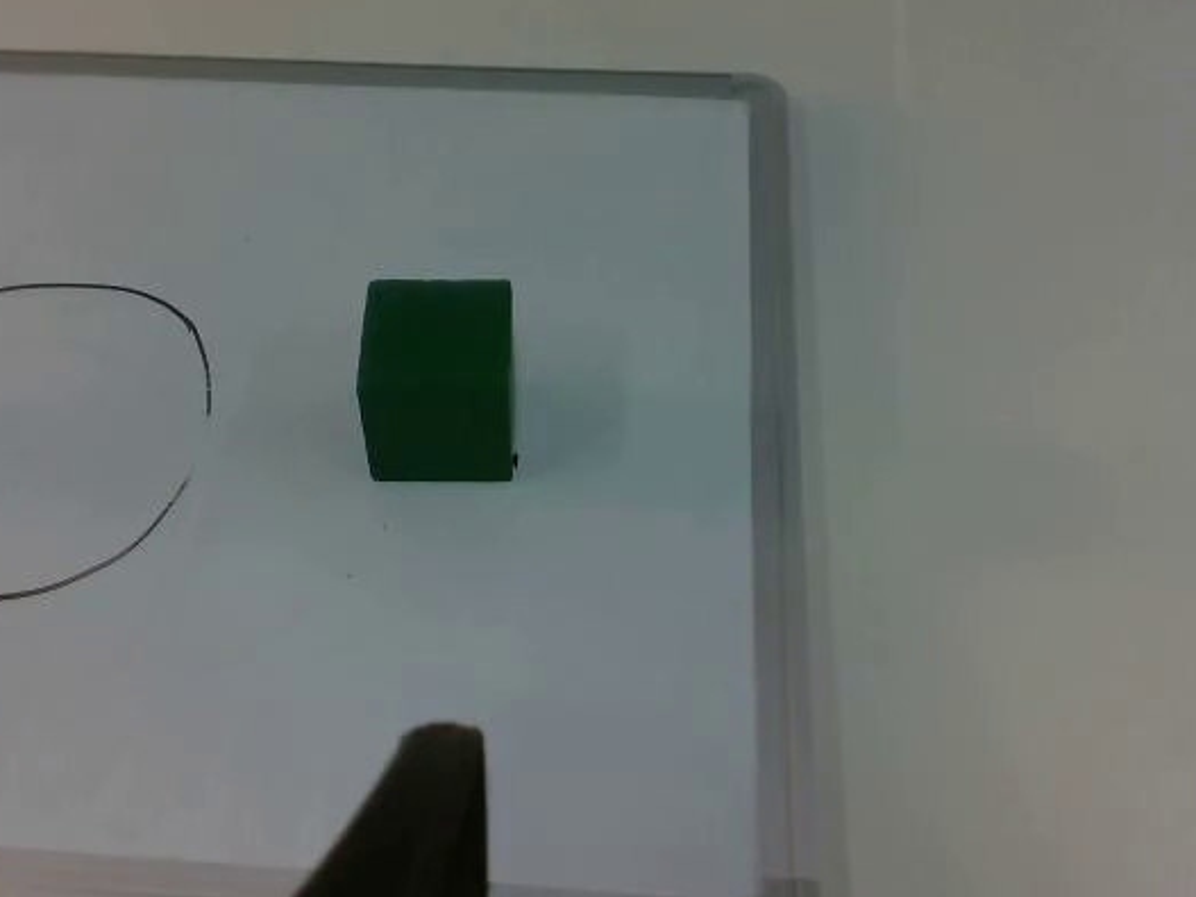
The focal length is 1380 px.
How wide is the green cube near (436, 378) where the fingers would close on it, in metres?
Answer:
Best guess: 0.049 metres.
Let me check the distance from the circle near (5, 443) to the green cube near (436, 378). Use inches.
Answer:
Looks like 6.5 inches.
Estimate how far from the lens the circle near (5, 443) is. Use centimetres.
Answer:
Depth: 48.7 centimetres.
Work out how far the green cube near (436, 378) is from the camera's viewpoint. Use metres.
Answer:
I'd estimate 0.432 metres.
